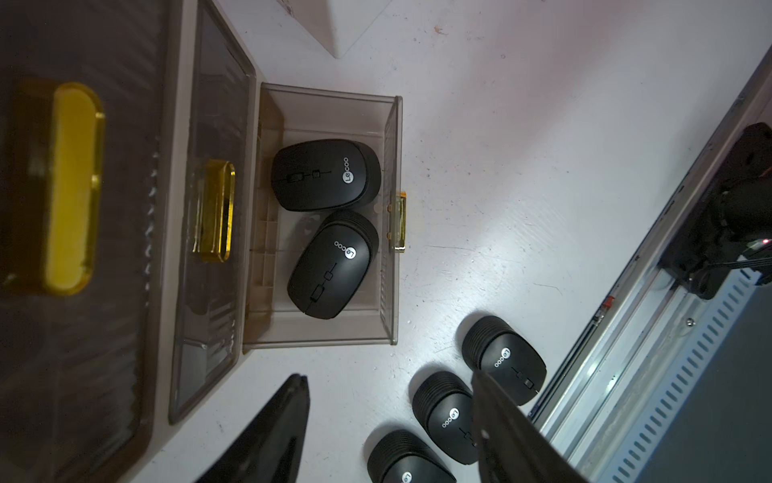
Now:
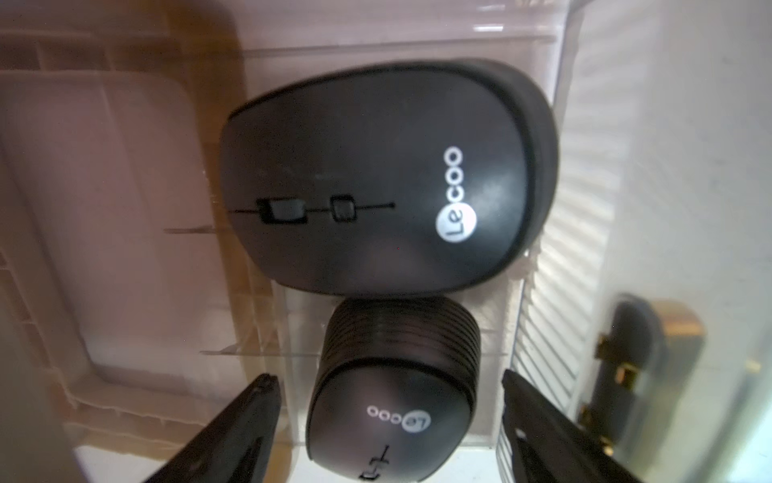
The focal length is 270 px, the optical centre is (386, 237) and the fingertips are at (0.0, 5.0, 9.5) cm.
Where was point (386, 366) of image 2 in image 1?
[341, 226]
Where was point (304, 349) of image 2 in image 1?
[288, 247]
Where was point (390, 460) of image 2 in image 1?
[333, 272]
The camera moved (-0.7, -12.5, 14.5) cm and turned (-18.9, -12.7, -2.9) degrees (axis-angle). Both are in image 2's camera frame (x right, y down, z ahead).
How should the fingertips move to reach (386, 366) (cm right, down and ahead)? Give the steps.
Match in image 1: (341, 226)
Lens distortion: small
Without the rotation = (341, 226) rotated by (18.9, 12.7, 2.9) degrees = (404, 132)
Disparity in y = 132 − 366 = -234 px
Pixels from centre = 132 − 237 = -105 px
Depth = (focal length × move down − pixels from centre × move ahead) ÷ disparity = (270 × (-12.5) − (-105) × 14.5) ÷ (-234) = (-3375 − (-1522.5)) ÷ (-234) = -1852.5 ÷ (-234) = 7.9 cm
Right of the camera ≈ 0.0 cm
Down from the camera ≈ 3.6 cm
From the fingertips = (right, down, depth) − fingertips = (0.0, 3.6, 7.9) − (0.0, 5.0, 9.5) = (0.0, -1.4, -1.6) cm
Would closing now pinch that exact spot? no
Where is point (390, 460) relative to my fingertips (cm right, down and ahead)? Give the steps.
Match in image 1: (333, 272)
Lens distortion: small
Without the rotation = (333, 272) rotated by (18.9, 12.7, 2.9) degrees = (394, 181)
Disparity in y = 181 − 460 = -279 px
Pixels from centre = 181 − 237 = -56 px
Depth = (focal length × move down − pixels from centre × move ahead) ÷ disparity = (270 × (-12.5) − (-56) × 14.5) ÷ (-279) = (-3375 − (-812)) ÷ (-279) = -2563 ÷ (-279) = 9.2 cm
Right of the camera ≈ 0.1 cm
Down from the camera ≈ 7.1 cm
From the fingertips = (right, down, depth) − fingertips = (0.1, 7.1, 9.2) − (0.0, 5.0, 9.5) = (0.1, 2.1, -0.3) cm
Would closing now pinch that exact spot? maybe
